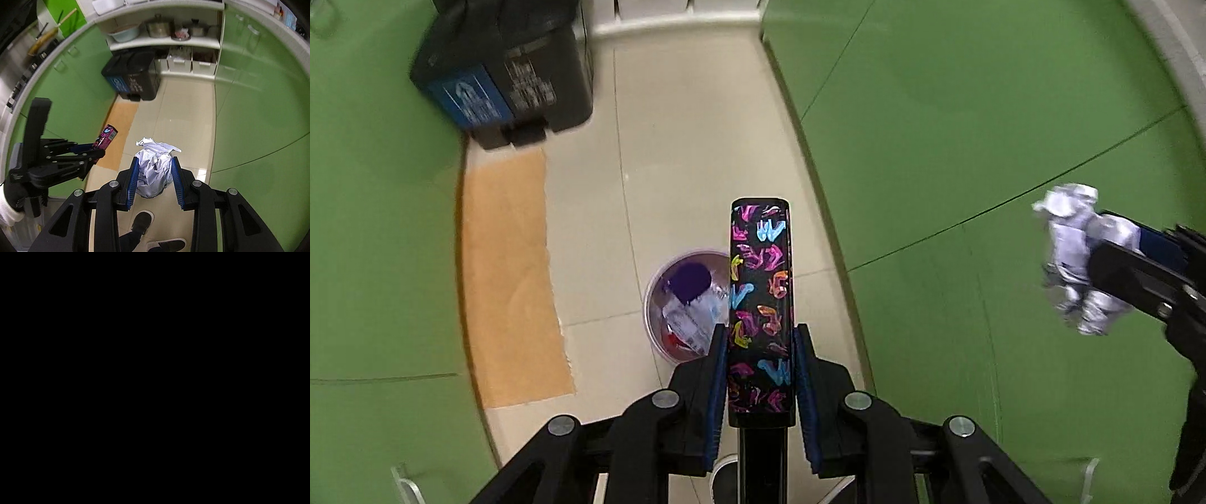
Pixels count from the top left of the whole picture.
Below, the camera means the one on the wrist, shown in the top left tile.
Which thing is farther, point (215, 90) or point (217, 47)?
point (215, 90)

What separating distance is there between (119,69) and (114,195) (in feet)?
2.929

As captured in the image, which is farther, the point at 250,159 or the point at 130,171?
the point at 250,159

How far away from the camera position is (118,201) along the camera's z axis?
0.063 meters

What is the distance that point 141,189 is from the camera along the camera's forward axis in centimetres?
11.5

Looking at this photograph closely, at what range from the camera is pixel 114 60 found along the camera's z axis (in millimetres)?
869

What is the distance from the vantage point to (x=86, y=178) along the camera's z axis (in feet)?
2.849

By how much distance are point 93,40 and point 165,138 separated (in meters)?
0.959

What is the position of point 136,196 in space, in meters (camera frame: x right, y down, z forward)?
(-0.139, 0.499, 0.748)

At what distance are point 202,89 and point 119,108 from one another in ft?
2.611

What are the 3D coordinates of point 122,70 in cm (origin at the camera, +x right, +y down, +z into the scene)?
(-23.1, -39.5, 77.7)

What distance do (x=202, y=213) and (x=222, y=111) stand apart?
29.81 inches

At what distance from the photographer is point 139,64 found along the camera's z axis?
770mm

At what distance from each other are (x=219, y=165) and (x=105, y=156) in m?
0.844

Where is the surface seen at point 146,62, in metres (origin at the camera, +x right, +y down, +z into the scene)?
(-0.060, -0.455, 0.772)

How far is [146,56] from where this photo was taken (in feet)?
2.644

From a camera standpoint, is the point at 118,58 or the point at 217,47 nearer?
the point at 217,47

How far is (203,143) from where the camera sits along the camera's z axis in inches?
32.07

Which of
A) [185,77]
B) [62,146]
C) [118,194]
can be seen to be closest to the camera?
[118,194]

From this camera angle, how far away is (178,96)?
1031 millimetres

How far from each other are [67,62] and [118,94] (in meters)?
0.688

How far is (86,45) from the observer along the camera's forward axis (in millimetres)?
615

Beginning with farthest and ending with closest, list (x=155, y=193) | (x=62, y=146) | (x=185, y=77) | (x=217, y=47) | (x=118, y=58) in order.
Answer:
(x=185, y=77) > (x=118, y=58) > (x=217, y=47) > (x=62, y=146) > (x=155, y=193)
